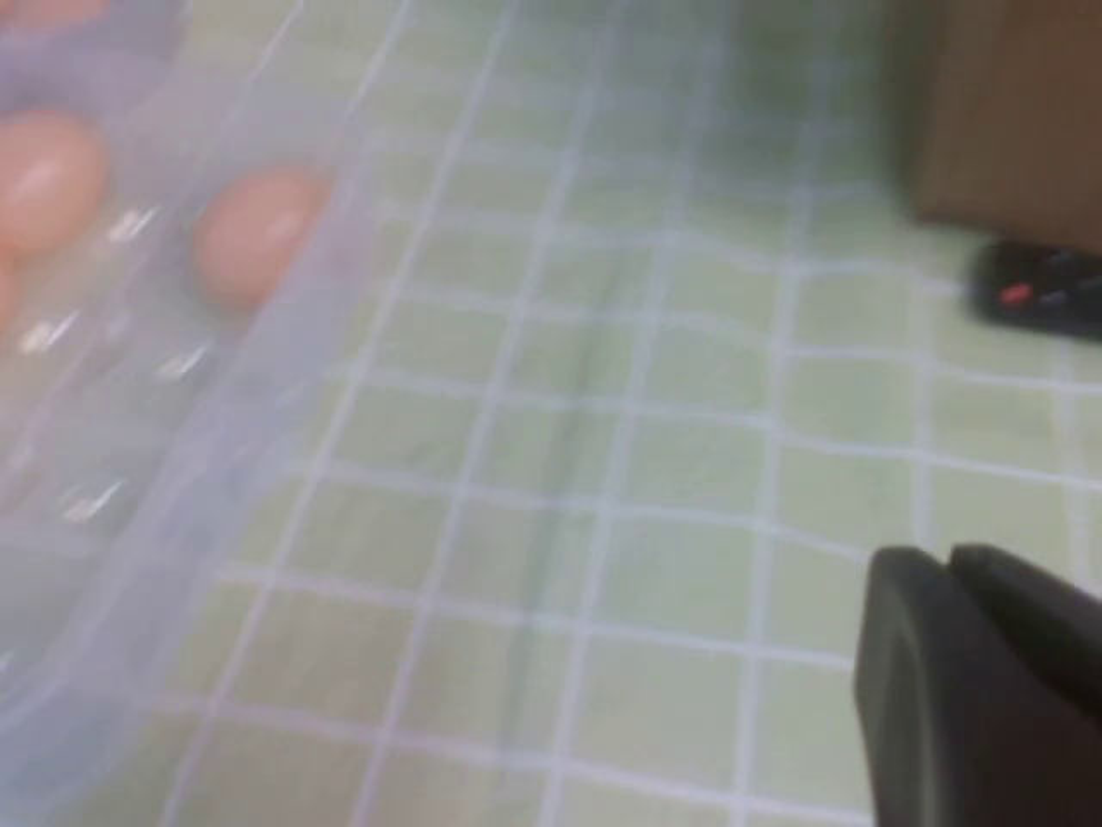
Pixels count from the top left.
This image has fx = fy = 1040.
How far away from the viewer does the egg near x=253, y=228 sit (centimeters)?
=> Approximately 33.9 cm.
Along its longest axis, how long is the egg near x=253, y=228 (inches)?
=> It's about 2.1 in long.
